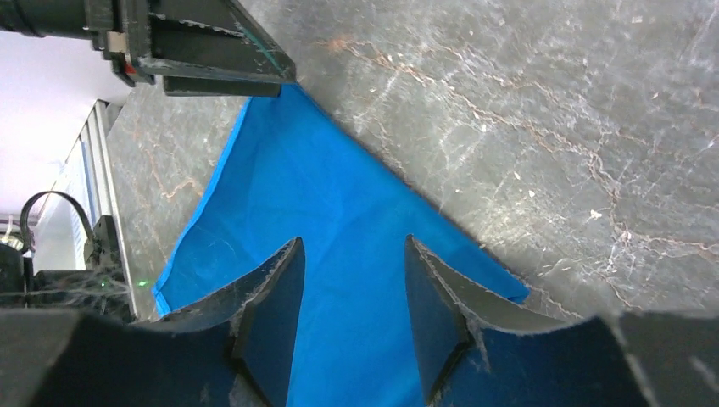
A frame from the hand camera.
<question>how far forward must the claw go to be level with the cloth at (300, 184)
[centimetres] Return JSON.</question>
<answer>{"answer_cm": 8.8}</answer>
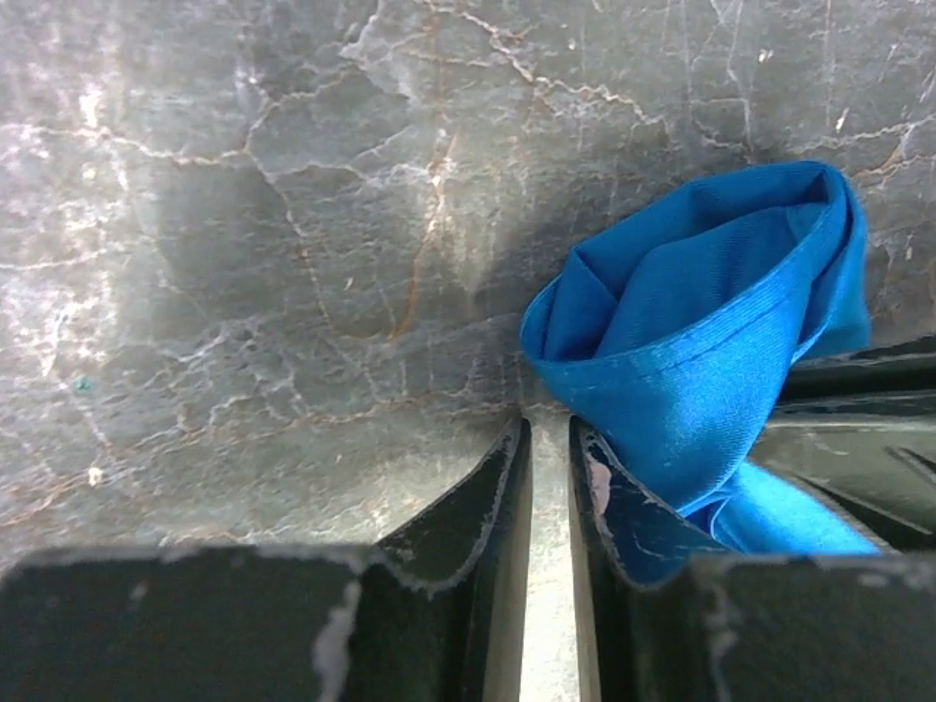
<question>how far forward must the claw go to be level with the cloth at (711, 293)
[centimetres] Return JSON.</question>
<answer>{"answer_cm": 0.9}</answer>
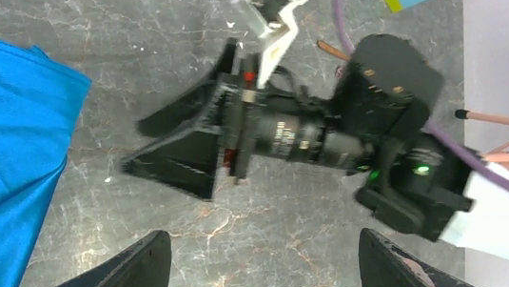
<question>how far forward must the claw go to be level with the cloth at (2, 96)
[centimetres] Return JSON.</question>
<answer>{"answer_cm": 16.8}</answer>
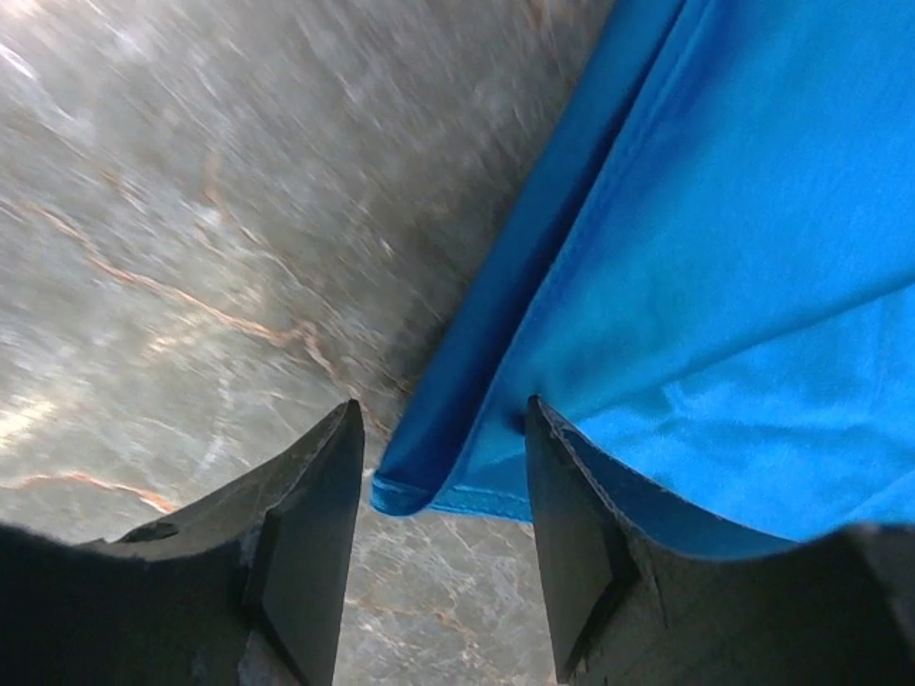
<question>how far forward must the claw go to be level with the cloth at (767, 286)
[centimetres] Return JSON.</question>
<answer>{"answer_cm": 2.3}</answer>
